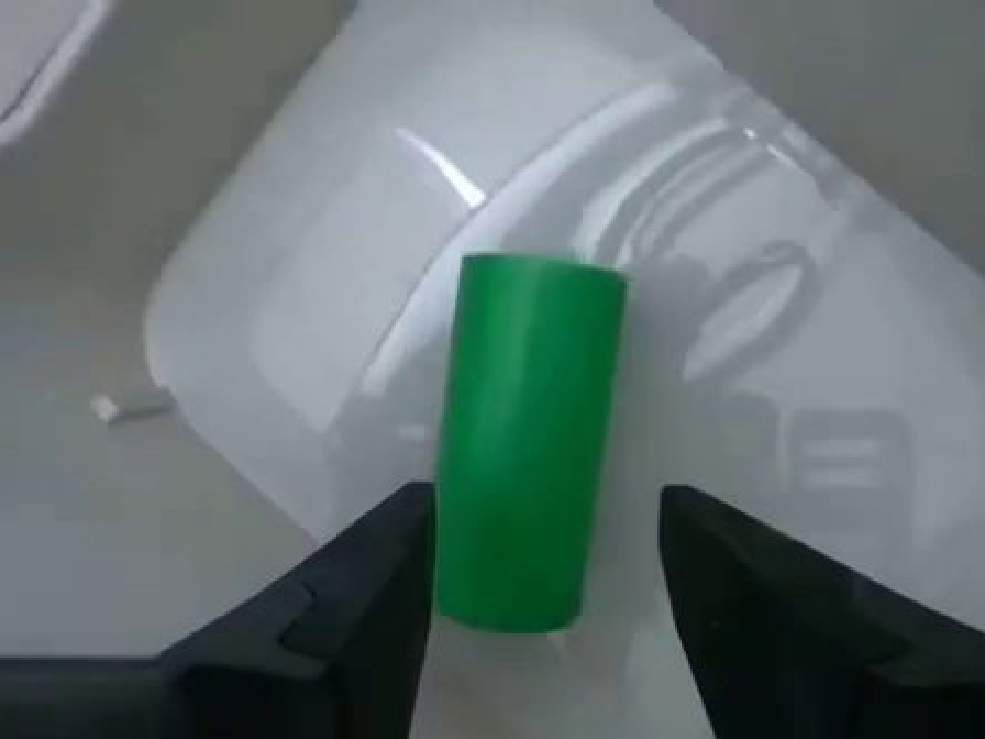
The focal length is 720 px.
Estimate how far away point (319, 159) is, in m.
0.145
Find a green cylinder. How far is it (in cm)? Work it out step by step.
Location: (528, 440)
Edge pixels: (499, 633), (546, 255)
Apparent span = √((546 − 499)² + (633 − 255)²) = 381 px
Actual span ≈ 6.4 cm
Depth = focal length × actual span / apparent span = 720 × 6.4 / 381 = 12.1 cm
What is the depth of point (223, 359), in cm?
15.3
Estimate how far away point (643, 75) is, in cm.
13.5
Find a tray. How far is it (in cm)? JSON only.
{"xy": [280, 377], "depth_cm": 15.1}
